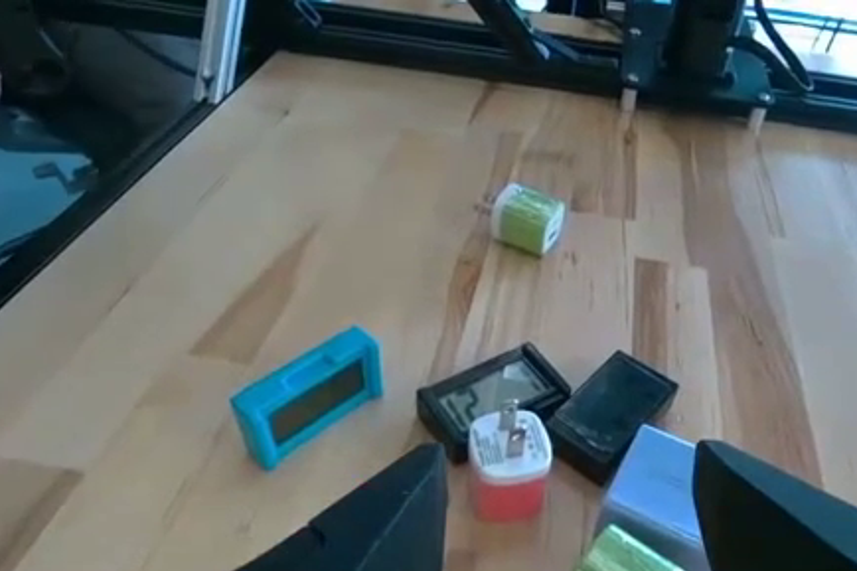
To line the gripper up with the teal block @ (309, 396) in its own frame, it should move 10 cm to the left and 5 cm down.
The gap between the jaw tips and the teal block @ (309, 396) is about 18 cm.
